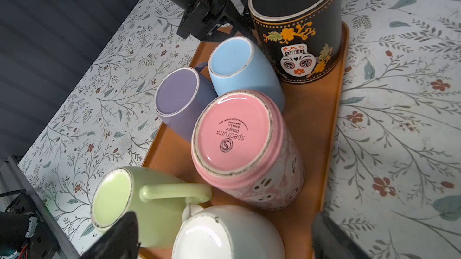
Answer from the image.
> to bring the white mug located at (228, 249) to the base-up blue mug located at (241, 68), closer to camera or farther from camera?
Farther.
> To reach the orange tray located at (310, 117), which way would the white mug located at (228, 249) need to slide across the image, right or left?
Right.
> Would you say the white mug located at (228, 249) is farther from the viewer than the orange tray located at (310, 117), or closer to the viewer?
Closer.
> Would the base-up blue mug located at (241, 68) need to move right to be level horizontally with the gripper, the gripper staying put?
No.
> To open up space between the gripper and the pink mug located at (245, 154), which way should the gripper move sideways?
Left.
